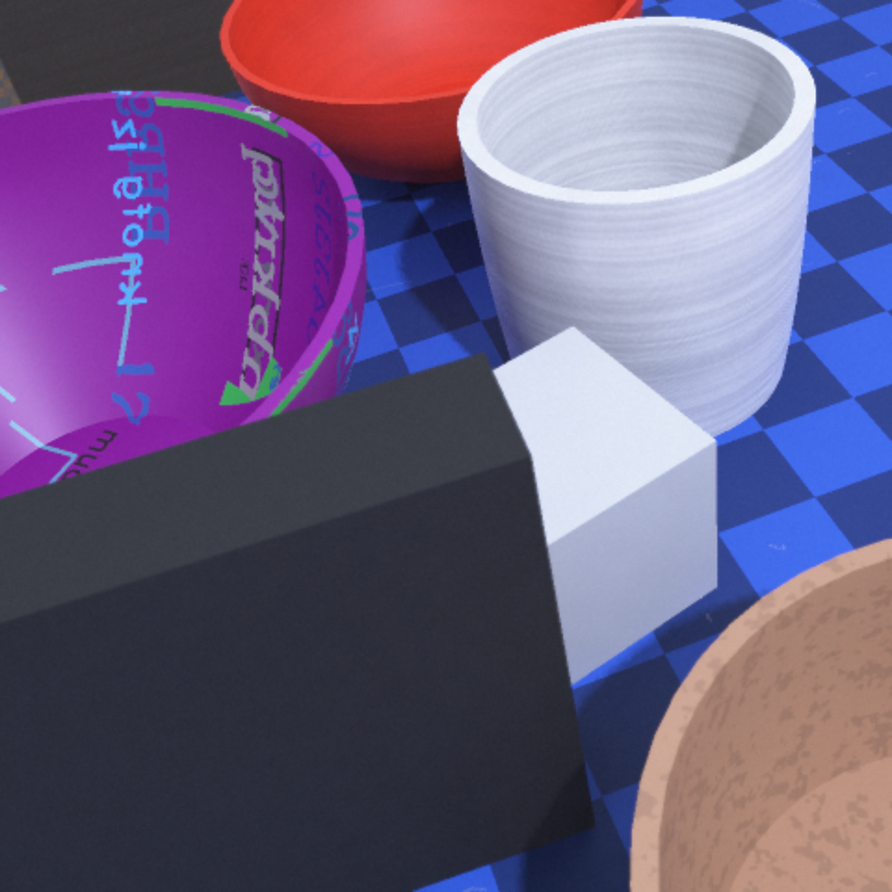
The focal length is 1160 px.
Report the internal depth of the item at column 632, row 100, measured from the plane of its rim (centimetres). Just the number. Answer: 7.9
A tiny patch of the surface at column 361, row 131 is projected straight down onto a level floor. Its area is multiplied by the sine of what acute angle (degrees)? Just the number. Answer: 13
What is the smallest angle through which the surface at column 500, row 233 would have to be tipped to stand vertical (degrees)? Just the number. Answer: 1
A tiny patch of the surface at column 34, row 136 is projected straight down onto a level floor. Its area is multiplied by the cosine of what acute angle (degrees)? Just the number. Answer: 81
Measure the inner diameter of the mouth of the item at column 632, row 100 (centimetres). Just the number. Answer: 7.7
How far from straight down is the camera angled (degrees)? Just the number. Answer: 45
